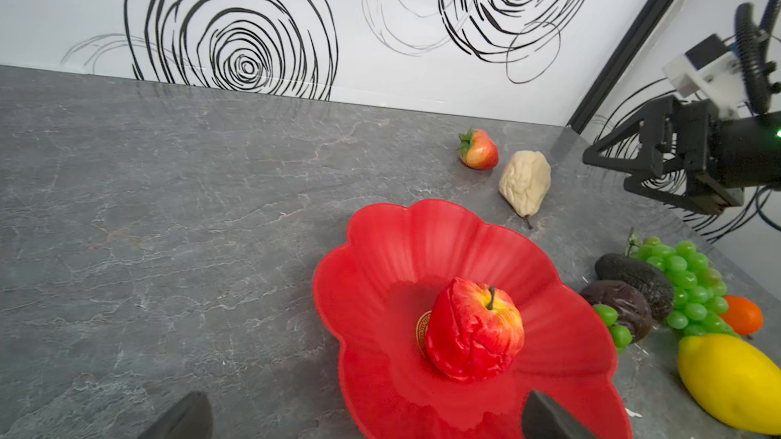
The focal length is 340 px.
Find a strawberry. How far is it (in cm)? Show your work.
Pixel: (476, 149)
Edge pixels: (459, 149), (497, 148)
Size in pixels = √((497 - 459)² + (149 - 148)²) = 38 px
Real size ≈ 5.7 cm
Depth = focal length × real size / size in pixels = 340 × 5.7 / 38 = 51.0 cm
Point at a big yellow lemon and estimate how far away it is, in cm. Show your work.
Pixel: (734, 381)
Edge pixels: (712, 415), (762, 352)
Size in pixels = √((762 - 712)² + (415 - 352)²) = 80 px
Real size ≈ 6.9 cm
Depth = focal length × real size / size in pixels = 340 × 6.9 / 80 = 29.3 cm
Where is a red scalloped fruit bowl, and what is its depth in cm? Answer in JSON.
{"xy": [436, 421], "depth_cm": 25.0}
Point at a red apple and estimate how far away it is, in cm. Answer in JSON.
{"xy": [476, 333], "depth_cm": 24.3}
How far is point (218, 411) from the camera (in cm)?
22.7
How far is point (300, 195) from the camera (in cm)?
40.0
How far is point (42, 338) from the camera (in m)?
0.23
